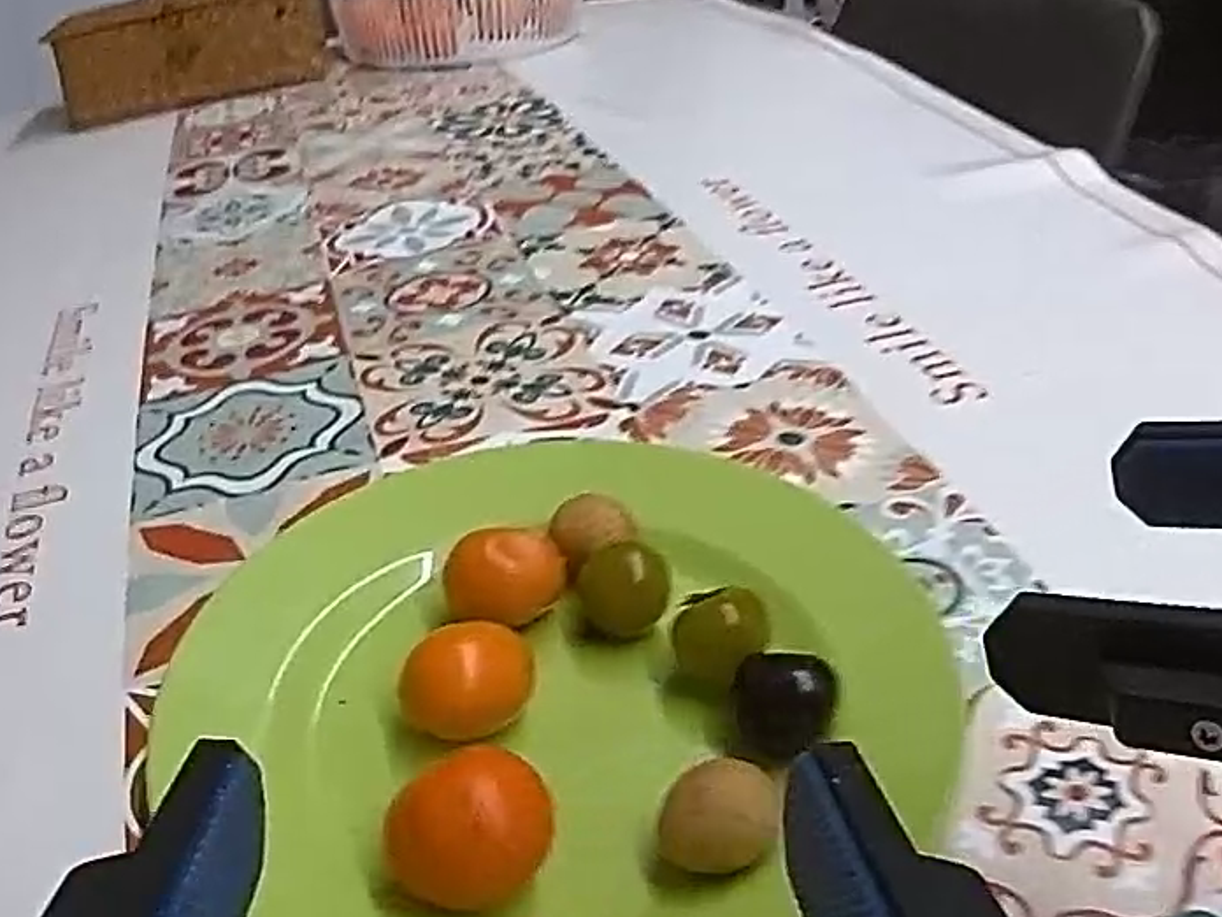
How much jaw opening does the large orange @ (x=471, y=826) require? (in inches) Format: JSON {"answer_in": 1.6}
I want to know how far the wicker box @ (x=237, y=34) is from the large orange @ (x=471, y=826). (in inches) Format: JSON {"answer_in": 33.5}
